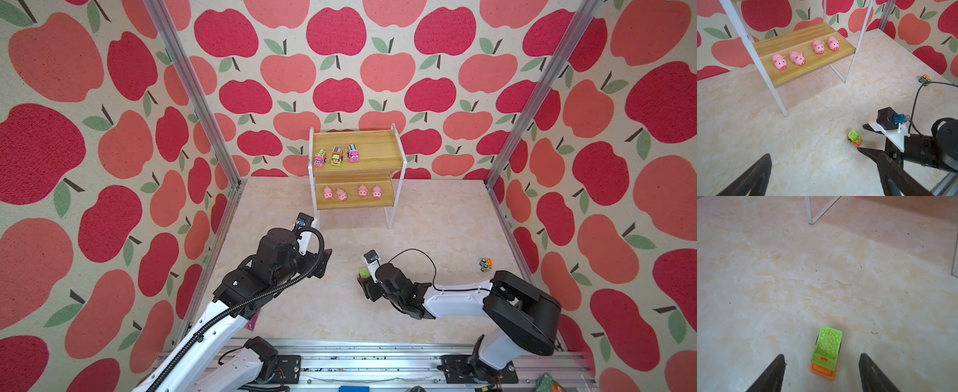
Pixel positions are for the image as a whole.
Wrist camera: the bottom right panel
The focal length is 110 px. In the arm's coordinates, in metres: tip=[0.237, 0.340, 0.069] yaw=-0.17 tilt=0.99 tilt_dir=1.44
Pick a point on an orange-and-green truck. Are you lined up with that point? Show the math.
Orange-and-green truck: pixel (829, 344)
Where the gripper would land if lowered straight down: (822, 362)
Error right in the picture ~ 0.007 m
Error up in the picture ~ 0.016 m
Picture right, in the arm's axes = (cos(yaw), sin(yaw)) = (cos(-0.17), sin(-0.17)) = (0.986, -0.169)
Picture up, in the arm's axes = (-sin(yaw), cos(yaw)) = (0.169, 0.986)
Move = error right * picture right + error up * picture up = 0.007 * (0.986, -0.169) + 0.016 * (0.169, 0.986) = (0.010, 0.015) m
Goal = tip + move = (0.237, 0.340) + (0.010, 0.015) = (0.247, 0.355) m
Length of the move = sqrt(0.010**2 + 0.015**2) = 0.018 m
Lined up (within 0.02 m)? 0.018 < 0.02, so yes
